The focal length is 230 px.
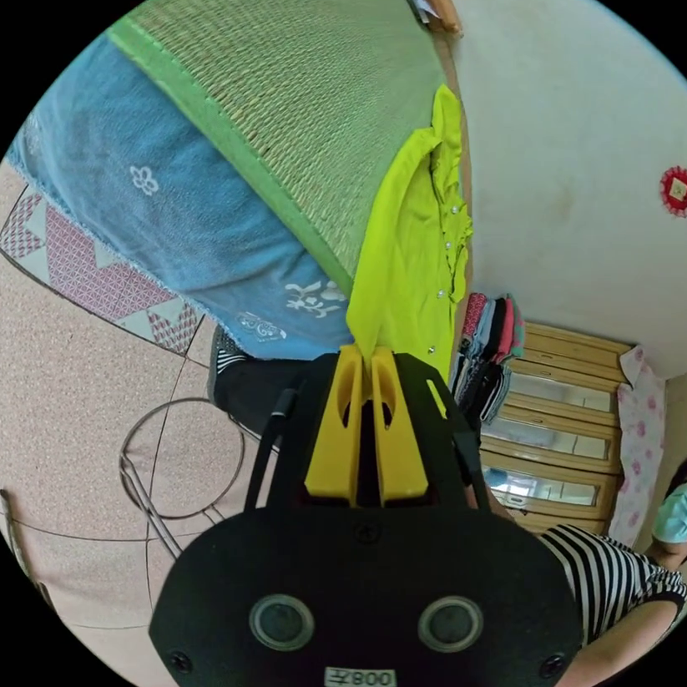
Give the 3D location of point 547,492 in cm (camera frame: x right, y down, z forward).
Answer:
(126.1, 93.3, 91.7)

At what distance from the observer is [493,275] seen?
1.17 meters

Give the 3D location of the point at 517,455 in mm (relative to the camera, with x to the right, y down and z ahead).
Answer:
(1096, 704, 1116)

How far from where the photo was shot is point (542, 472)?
98.1cm

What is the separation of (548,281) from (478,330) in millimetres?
528

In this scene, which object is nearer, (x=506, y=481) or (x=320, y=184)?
(x=320, y=184)

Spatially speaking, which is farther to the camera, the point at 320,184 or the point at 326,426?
the point at 320,184

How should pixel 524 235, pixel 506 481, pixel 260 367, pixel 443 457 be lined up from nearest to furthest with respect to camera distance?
pixel 443 457 < pixel 260 367 < pixel 524 235 < pixel 506 481

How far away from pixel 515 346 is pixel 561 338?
58.3 centimetres

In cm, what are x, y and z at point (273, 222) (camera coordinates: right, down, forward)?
(-3.7, -6.2, 11.1)

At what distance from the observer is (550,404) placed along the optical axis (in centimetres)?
110.5

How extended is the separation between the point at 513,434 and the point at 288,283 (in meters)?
1.65

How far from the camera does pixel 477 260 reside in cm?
111.0

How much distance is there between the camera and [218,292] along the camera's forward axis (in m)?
0.20

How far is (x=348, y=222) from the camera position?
0.447ft

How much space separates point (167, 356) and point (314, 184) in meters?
0.55

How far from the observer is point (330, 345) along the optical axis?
266 millimetres

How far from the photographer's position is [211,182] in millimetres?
86

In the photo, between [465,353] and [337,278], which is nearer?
[337,278]

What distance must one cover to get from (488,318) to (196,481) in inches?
59.72

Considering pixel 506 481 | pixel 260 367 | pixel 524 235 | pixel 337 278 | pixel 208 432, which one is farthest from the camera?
pixel 506 481

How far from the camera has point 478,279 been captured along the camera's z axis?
4.122 feet

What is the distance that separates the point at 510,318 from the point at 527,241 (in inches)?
18.19
